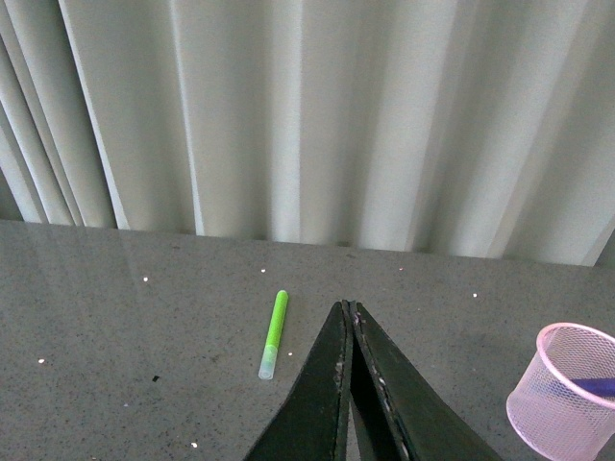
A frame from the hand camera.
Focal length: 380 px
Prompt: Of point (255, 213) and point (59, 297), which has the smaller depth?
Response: Point (59, 297).

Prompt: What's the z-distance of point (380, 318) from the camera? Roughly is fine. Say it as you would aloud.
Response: Four hundred ninety-five millimetres.

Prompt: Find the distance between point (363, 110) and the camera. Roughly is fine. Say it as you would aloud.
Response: Five hundred thirty-five millimetres.

